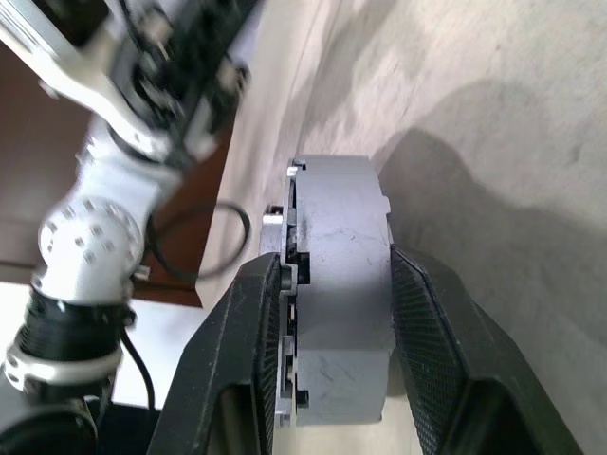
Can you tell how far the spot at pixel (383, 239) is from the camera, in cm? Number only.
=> 9.6
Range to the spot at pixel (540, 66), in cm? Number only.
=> 9.4
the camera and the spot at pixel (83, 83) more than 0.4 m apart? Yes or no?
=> no
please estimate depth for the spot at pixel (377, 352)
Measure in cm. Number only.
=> 9.6
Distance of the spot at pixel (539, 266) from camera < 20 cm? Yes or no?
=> yes
